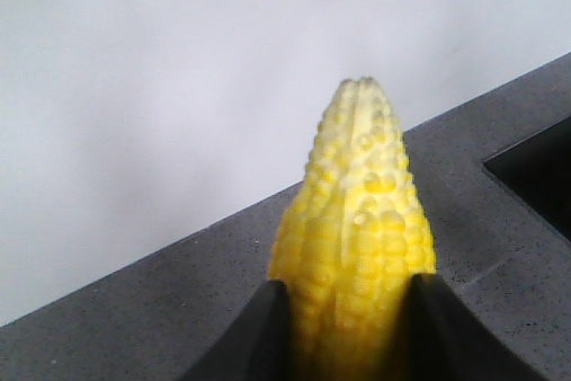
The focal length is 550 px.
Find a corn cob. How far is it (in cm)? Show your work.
Pixel: (354, 238)
Endpoints: (269, 273), (413, 273)
Size in pixels = 413 − 269 = 144 px
Physical size ≈ 3.1 cm
Distance = focal length × physical size / size in pixels = 550 × 3.1 / 144 = 11.8 cm
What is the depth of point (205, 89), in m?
0.517
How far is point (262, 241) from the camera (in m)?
0.627
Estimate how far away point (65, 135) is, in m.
0.465
